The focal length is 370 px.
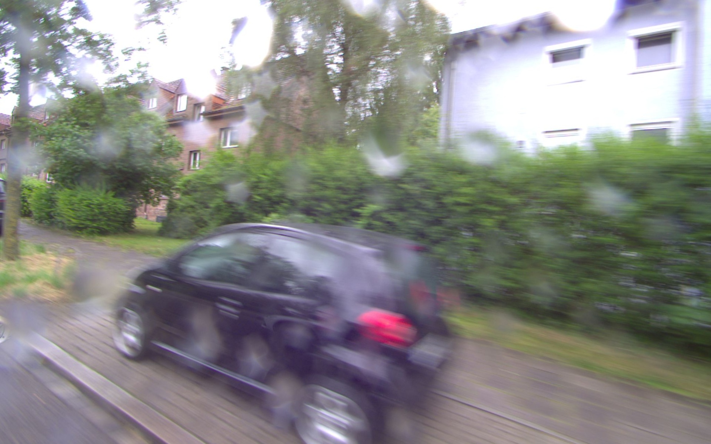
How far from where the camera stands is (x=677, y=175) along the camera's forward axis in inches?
206

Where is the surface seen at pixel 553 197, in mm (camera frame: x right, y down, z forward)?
(3216, -537, 5978)

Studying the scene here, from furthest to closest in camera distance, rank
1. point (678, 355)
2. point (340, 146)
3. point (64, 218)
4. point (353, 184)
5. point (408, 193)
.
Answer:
point (64, 218)
point (340, 146)
point (353, 184)
point (408, 193)
point (678, 355)

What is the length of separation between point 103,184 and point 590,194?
14105mm

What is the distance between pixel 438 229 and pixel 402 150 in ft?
6.80

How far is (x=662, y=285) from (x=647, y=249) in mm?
530

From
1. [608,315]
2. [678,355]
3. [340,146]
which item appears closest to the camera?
[678,355]

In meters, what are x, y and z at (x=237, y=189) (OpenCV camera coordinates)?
(-3.28, -1.11, 10.04)

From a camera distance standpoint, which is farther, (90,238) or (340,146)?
(90,238)

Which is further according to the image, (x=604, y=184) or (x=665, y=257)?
(x=604, y=184)

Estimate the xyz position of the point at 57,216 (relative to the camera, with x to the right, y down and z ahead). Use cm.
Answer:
(-1061, -54, 1292)

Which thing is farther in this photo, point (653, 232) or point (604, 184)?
point (604, 184)

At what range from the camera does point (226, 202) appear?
33.3ft

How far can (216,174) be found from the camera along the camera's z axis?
10369 mm

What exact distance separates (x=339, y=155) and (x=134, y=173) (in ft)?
28.3

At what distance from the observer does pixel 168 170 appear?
14.0 metres

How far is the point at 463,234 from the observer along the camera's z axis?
26.9 feet

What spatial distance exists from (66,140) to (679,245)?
59.0 feet

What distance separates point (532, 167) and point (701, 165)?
2213 millimetres

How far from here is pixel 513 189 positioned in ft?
20.8

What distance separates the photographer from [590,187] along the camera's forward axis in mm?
5536

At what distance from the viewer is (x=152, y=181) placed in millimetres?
15277

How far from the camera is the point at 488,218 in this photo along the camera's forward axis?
6553mm
